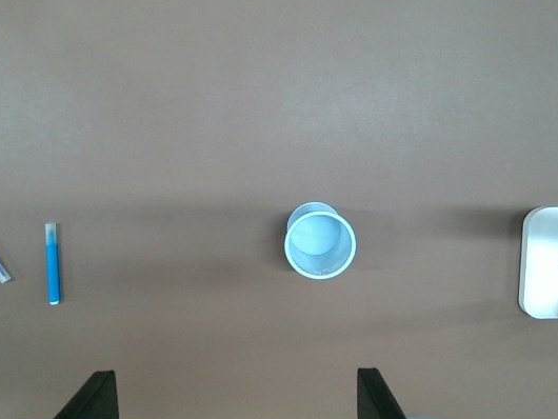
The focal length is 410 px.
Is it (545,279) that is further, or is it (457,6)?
(545,279)

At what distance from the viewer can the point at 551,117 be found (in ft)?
1.902

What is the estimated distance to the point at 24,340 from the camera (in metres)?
0.651

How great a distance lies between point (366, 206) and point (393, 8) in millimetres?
271

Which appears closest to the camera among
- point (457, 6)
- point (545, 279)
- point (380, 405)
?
point (380, 405)

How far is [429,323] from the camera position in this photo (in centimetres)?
62.9

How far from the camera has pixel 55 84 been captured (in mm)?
588

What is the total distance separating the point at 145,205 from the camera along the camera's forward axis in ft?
2.007

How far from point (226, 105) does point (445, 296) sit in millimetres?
434

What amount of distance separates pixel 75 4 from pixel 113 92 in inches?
5.02

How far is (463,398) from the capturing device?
0.647 m

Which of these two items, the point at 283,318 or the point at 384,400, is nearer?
the point at 384,400

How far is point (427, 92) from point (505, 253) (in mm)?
264

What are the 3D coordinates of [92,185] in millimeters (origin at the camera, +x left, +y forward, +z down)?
(284, 609, -36)

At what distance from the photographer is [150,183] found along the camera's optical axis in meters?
0.607

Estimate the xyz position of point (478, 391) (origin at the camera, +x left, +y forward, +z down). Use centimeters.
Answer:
(-31.8, 64.4, 29.0)

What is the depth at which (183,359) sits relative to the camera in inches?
25.54

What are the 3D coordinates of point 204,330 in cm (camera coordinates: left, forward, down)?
(11.9, 64.0, 19.3)

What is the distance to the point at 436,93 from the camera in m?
0.578

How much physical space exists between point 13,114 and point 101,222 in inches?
8.07

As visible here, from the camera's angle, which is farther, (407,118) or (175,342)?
(175,342)

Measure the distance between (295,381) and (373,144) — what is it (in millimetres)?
391

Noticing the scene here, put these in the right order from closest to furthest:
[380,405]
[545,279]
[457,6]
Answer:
[380,405]
[457,6]
[545,279]
